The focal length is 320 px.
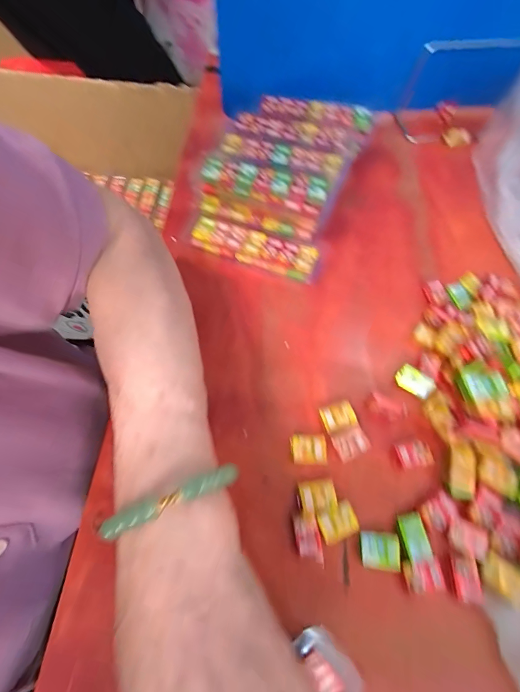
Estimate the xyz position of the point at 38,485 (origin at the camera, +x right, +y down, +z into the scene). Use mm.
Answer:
(-142, 90, 207)

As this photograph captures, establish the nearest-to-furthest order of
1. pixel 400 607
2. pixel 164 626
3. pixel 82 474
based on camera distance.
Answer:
pixel 164 626 < pixel 400 607 < pixel 82 474

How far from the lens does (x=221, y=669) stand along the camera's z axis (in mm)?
139

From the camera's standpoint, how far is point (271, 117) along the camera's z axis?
1.139 ft

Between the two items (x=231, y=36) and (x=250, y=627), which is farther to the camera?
(x=231, y=36)

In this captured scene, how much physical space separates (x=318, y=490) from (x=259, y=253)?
20.9cm

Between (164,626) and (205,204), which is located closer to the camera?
(164,626)

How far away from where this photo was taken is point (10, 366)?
0.194m

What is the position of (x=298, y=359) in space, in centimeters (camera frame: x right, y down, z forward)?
(3.3, 1.2, 27.8)

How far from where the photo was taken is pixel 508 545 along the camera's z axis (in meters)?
0.214

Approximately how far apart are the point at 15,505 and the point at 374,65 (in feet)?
1.764

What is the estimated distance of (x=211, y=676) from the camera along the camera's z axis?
0.137 metres

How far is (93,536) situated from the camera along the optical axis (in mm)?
222

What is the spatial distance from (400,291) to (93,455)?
0.988 ft

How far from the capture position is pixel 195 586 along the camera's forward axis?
0.486ft

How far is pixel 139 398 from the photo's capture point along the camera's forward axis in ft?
0.578

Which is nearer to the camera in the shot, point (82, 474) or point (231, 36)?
point (82, 474)

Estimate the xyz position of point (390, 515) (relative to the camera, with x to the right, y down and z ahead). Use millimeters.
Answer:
(92, 119, 226)

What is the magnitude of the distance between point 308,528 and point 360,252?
10.10 inches

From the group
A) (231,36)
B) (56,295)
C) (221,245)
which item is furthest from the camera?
(231,36)

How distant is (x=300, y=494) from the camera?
0.227 metres

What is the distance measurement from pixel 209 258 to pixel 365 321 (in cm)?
16.0

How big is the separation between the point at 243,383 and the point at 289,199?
0.178 m
